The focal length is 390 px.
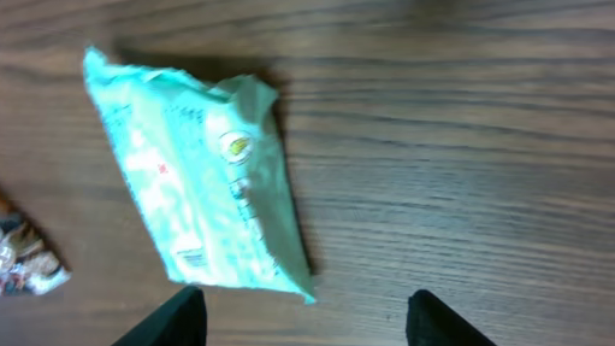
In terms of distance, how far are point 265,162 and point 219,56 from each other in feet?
0.153

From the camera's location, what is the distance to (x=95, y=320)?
278 mm

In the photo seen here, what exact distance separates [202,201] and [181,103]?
0.043 m

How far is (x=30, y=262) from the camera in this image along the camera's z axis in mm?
235

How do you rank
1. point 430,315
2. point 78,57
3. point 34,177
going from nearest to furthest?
point 430,315 → point 78,57 → point 34,177

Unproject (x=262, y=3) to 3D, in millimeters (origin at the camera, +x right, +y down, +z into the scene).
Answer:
(-16, -62, 141)

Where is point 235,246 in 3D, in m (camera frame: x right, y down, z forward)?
(-0.031, 0.032, 0.169)

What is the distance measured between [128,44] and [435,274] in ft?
0.560

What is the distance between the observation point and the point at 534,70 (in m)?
0.130

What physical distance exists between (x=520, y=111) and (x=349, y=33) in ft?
0.221

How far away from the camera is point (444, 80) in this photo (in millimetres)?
139

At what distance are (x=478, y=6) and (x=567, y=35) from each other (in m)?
0.030

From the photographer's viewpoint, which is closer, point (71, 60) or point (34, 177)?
point (71, 60)

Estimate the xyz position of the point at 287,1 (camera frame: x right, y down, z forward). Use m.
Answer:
(-0.007, -0.062, 0.139)

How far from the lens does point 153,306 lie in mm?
252

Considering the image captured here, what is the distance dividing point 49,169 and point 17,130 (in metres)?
0.025

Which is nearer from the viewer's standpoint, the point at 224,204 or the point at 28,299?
the point at 224,204

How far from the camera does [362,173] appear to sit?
0.166 metres

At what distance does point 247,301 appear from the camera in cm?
22.6

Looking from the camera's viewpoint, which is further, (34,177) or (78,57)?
(34,177)

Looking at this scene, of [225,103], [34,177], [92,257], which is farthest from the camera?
[92,257]

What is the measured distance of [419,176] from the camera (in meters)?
0.160

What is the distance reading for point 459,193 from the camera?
15.9cm
